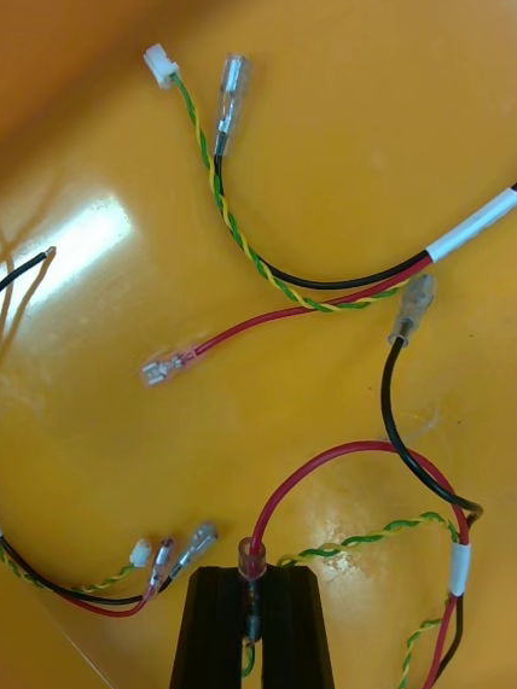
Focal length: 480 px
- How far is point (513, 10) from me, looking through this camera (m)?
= 0.101
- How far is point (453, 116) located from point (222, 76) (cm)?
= 5.5
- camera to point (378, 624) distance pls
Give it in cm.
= 16.0
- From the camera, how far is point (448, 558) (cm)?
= 14.8
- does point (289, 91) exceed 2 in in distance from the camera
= yes
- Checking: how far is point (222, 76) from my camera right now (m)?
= 0.114
